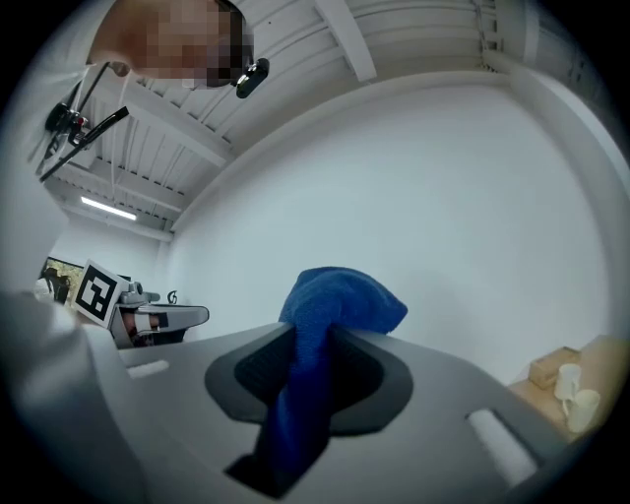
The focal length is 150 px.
How far from the camera would you say pixel x=363, y=322 is? Answer in cm.
About 11.0 cm.
I'm trying to figure out how much farther back pixel x=198, y=320 is than pixel x=361, y=311. Any idea? Answer in cm.
I'd say 6.7 cm.
Pixel x=364, y=344 nearer to the lens than pixel x=305, y=335? True or false?
true
